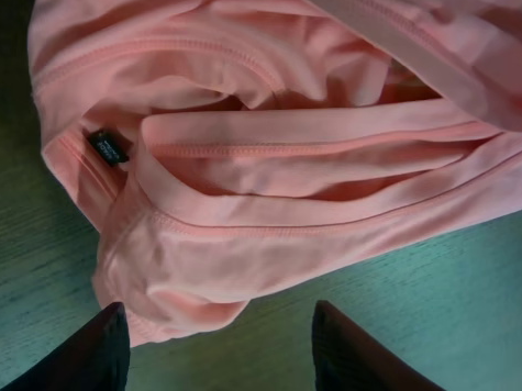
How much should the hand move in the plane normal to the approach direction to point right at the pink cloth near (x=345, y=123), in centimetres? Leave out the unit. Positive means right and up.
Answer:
[6, 3]
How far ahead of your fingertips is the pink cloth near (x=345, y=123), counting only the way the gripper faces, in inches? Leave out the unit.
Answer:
4
